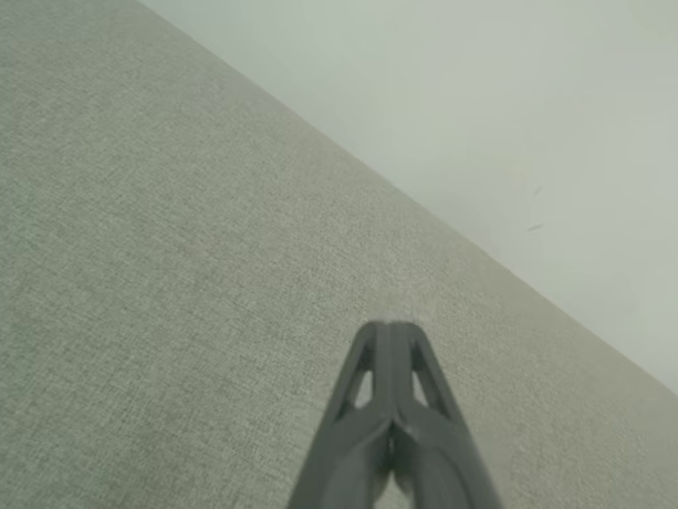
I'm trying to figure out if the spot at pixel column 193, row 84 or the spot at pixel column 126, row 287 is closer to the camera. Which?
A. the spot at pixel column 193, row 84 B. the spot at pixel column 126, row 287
B
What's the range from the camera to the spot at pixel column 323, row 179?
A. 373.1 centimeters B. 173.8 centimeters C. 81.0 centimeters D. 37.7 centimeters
D
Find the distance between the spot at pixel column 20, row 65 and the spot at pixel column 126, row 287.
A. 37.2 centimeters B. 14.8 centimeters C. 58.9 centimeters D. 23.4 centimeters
B
